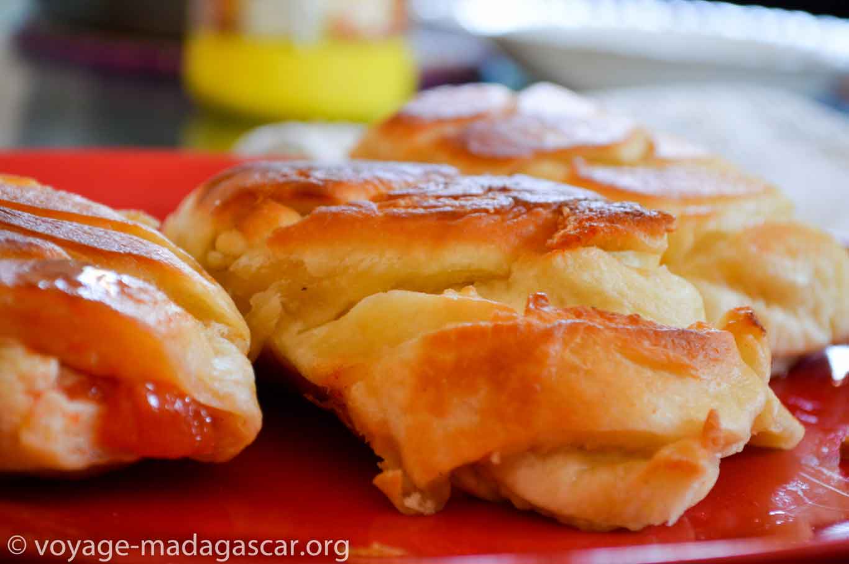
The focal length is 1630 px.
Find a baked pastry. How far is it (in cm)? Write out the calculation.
Position in the image: (491, 334)
Edge pixels: (180, 207), (791, 446)
Apparent size = sqrt((791 - 180)^2 + (446 - 207)^2) = 656 px
Physical size ≈ 9.0 cm
Distance from the camera = focal length * physical size / apparent size = 1630 * 9.0 / 656 = 22.4 cm
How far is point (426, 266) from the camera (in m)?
0.234
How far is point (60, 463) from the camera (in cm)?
20.1
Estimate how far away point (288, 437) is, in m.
0.237
